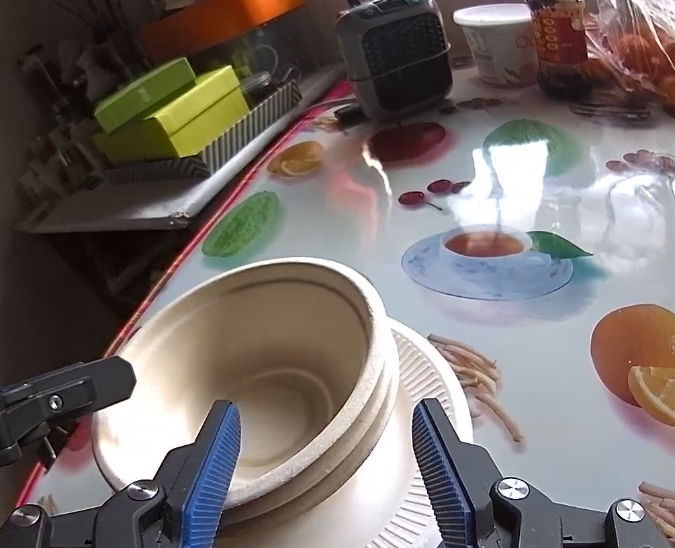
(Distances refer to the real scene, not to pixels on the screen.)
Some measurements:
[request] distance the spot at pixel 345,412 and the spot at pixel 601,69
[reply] Approximately 46.2 cm.
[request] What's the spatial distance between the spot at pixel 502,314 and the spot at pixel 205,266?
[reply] Approximately 24.7 cm.
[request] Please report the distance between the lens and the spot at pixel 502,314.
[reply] Approximately 21.6 cm.
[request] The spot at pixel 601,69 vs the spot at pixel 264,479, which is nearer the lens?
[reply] The spot at pixel 264,479.
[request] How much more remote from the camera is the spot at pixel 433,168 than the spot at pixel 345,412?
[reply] Approximately 22.5 cm.
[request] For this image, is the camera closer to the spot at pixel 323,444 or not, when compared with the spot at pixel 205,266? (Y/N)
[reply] Y.
